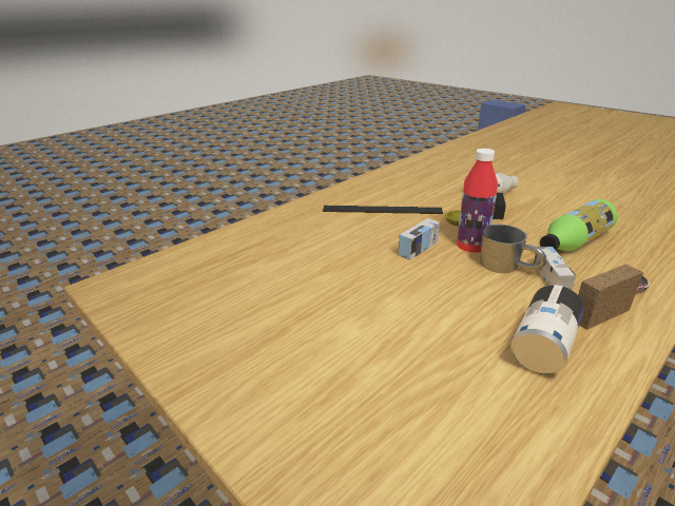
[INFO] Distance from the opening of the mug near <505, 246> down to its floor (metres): 0.052
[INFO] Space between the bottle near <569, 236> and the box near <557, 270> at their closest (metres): 0.009
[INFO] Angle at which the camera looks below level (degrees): 30
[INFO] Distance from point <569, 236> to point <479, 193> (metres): 0.178
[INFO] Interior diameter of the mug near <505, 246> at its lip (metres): 0.068
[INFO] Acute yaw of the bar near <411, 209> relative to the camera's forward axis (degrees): 84
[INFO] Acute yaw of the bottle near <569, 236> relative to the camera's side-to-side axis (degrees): 38
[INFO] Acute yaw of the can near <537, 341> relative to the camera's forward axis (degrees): 34
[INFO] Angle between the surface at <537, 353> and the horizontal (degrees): 90
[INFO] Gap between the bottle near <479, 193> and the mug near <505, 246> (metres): 0.010
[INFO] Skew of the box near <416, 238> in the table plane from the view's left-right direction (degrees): 47
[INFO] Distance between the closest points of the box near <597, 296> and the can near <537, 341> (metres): 0.012
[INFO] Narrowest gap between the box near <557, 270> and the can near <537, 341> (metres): 0.073
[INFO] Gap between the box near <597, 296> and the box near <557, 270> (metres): 0.044
